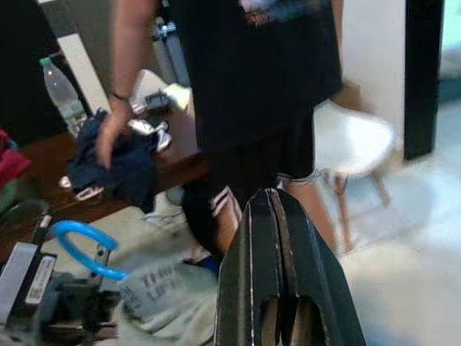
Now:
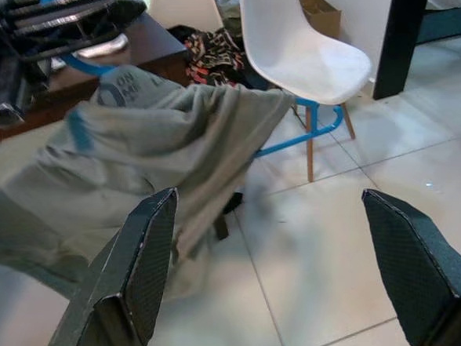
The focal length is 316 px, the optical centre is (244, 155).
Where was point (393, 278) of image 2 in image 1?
on the gripper
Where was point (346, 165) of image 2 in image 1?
[383, 231]
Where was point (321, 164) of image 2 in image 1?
[358, 232]
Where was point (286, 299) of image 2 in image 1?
out of view
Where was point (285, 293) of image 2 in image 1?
out of view
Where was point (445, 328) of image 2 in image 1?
on the gripper
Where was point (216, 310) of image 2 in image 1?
out of view
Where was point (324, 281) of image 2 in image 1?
out of view
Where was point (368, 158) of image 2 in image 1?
[406, 222]
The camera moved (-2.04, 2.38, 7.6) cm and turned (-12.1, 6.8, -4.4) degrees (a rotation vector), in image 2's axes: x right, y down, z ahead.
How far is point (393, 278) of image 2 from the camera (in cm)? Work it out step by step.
Match in image 1: it moves with the camera, so can't triangulate
Depth ≈ 8.8 cm
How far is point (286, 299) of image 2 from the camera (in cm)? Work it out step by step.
Match in image 1: out of view, so can't triangulate
Depth ≈ 88.5 cm
